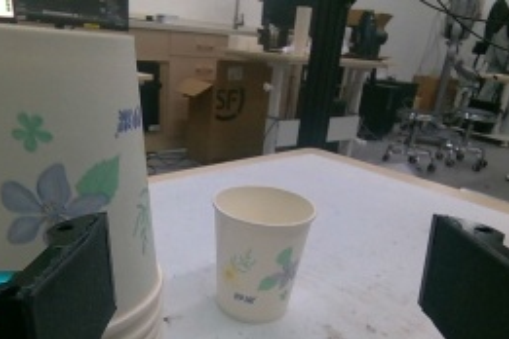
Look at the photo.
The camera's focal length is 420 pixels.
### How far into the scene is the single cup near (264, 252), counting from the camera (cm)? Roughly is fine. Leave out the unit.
27

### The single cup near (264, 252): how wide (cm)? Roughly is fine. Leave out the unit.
6

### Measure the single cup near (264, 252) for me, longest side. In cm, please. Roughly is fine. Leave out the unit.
10

